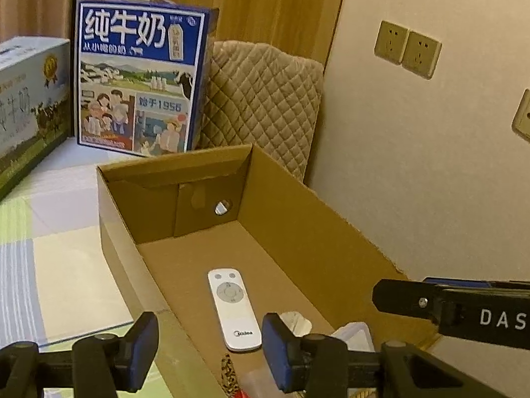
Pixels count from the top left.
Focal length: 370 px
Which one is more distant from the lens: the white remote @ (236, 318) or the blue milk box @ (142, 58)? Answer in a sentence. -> Of the white remote @ (236, 318) and the blue milk box @ (142, 58), the one with the larger depth is the blue milk box.
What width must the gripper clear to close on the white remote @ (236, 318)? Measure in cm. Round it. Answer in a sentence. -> Measured across, the white remote @ (236, 318) comes to 4 centimeters.
